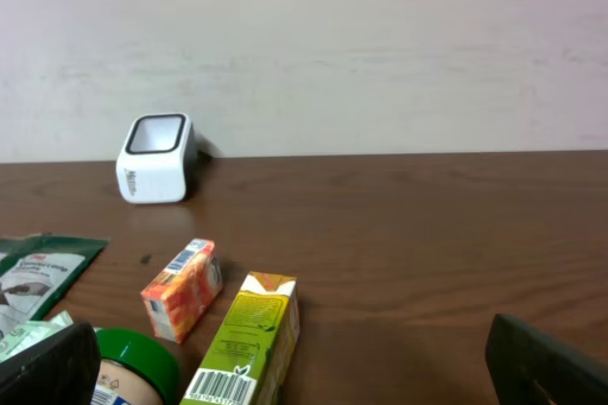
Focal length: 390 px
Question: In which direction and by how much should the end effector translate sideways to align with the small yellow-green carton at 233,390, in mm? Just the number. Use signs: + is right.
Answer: -28

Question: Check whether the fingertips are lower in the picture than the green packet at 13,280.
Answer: yes

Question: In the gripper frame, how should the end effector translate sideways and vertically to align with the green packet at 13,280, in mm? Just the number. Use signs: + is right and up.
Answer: (-260, -139)

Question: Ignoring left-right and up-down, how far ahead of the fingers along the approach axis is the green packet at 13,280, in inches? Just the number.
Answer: 9.0

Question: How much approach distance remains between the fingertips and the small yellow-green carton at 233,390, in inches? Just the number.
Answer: 3.0

